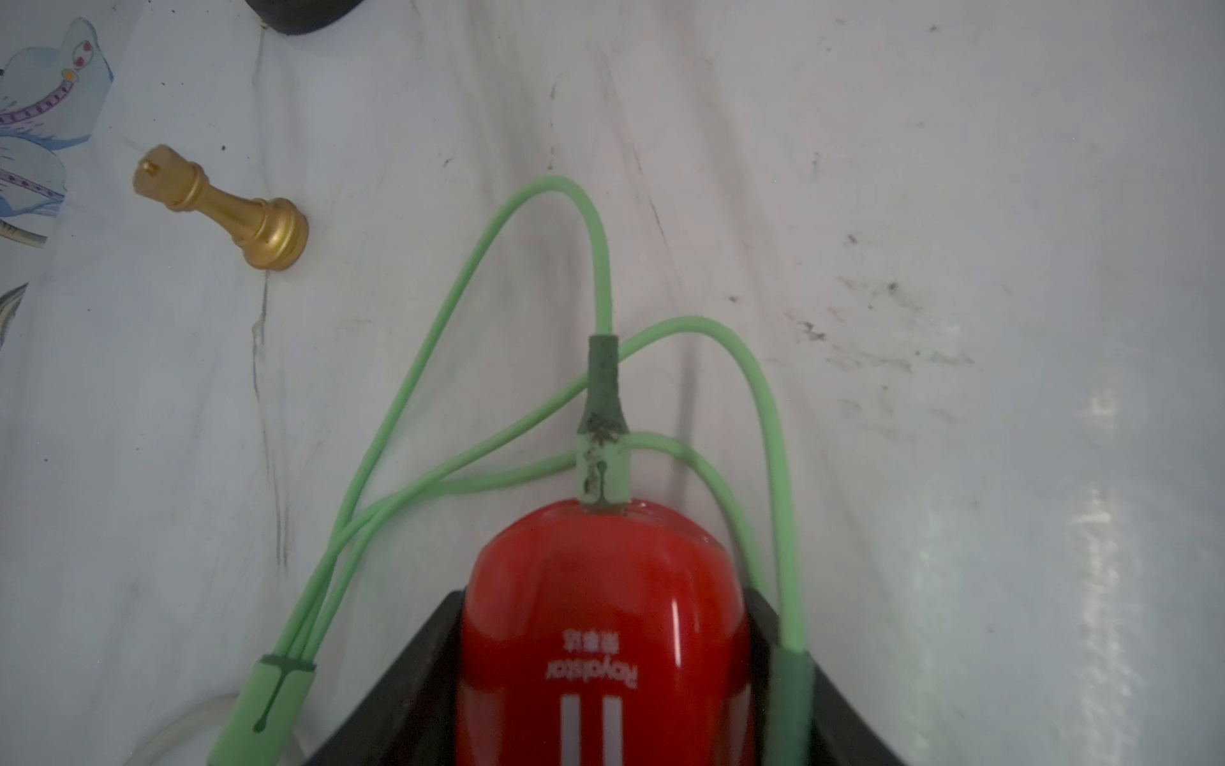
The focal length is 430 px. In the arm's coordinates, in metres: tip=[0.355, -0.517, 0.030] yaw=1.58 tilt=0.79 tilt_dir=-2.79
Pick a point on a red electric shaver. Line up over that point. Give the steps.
Red electric shaver: at (607, 629)
Going straight down, the gripper lands at: (607, 616)
Offset right in the image ~ 0.010 m
Offset up in the image ~ 0.006 m (measured parallel to the ground, though from here the point appears below the landing spot)
Image right, in the arm's axes = (cos(yaw), sin(yaw)) = (cos(1.58), sin(1.58)) = (-0.009, 1.000)
Image up, in the arm's axes = (-sin(yaw), cos(yaw)) = (-1.000, -0.009)
Move = offset right * image right + offset up * image up = 0.010 * (-0.009, 1.000) + 0.006 * (-1.000, -0.009) = (-0.006, 0.010) m
Target = tip + move = (0.355, -0.517) + (-0.006, 0.010) = (0.349, -0.507) m
Distance to move = sqrt((-0.006)**2 + 0.010**2) = 0.012 m
Lined up before the move (within 0.02 m)? 0.012 < 0.02, so yes
